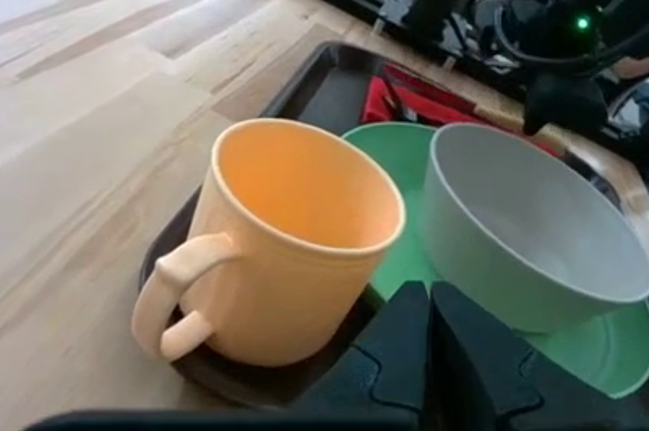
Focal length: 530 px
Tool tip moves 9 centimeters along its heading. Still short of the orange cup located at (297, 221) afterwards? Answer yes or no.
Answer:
yes
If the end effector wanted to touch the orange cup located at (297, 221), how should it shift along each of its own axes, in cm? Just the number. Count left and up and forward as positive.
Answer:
5.9, -4.4, 17.2
